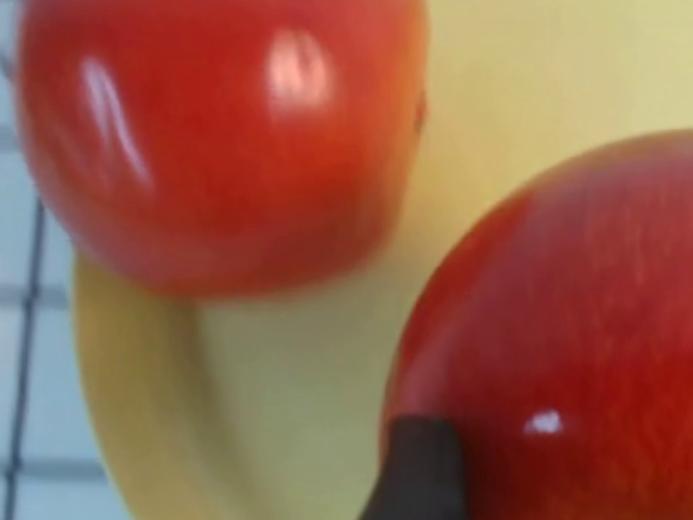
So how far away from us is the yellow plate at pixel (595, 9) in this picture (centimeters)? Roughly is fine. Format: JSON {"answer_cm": 24}
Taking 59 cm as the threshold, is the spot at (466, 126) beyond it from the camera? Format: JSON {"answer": false}
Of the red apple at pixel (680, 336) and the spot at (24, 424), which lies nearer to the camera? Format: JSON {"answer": "red apple at pixel (680, 336)"}
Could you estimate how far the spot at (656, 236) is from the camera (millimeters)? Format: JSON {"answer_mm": 105}
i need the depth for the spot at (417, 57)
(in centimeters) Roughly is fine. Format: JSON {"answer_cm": 19}
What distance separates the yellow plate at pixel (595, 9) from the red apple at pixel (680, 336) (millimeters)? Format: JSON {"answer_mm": 156}
